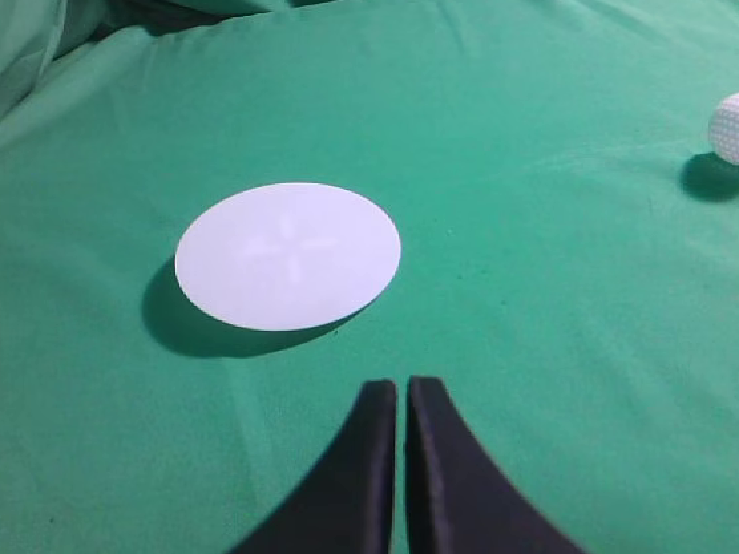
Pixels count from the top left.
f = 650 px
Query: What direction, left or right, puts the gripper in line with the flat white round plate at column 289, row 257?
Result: Aligning the TCP with the flat white round plate at column 289, row 257 requires a shift to the left.
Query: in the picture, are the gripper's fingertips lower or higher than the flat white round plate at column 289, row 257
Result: The gripper's fingertips are lower in the picture.
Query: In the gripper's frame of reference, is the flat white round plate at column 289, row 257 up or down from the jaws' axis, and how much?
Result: The up/down offset of the flat white round plate at column 289, row 257 from the tool axis, in the gripper frame, is 5.1 centimetres down.
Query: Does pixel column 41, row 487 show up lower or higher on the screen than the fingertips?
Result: Pixel column 41, row 487 is lower in the frame.
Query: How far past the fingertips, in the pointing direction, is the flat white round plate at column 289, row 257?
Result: The axial distance from the jaws to the flat white round plate at column 289, row 257 is 22.1 centimetres.
